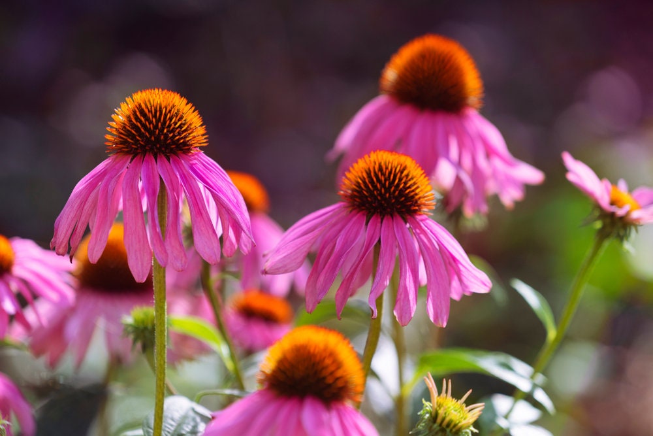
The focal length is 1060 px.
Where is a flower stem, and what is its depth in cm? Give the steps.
Location: (567, 310)
Edges: (509, 416), (606, 231)
Span in pixels = sqrt((606 - 509)^2 + (416 - 231)^2) = 209 px
Actual span: about 7.2 cm
Depth = focal length * actual span / span in pixels = 1060 * 7.2 / 209 = 36.5 cm
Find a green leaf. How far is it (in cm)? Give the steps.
Location: (480, 367)
Edges: (419, 357), (547, 395)
Span in pixels = sqrt((547 - 419)^2 + (395 - 357)^2) = 134 px
Actual span: about 4.7 cm
Depth = focal length * actual span / span in pixels = 1060 * 4.7 / 134 = 37.2 cm
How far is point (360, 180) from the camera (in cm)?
33.7
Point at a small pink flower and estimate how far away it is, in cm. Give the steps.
Location: (389, 229)
Edges: (295, 223), (489, 280)
Span in pixels = sqrt((489 - 295)^2 + (280 - 223)^2) = 202 px
Actual span: about 6.3 cm
Depth = focal length * actual span / span in pixels = 1060 * 6.3 / 202 = 33.1 cm
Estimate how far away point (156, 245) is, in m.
0.296
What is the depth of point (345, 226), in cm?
33.4
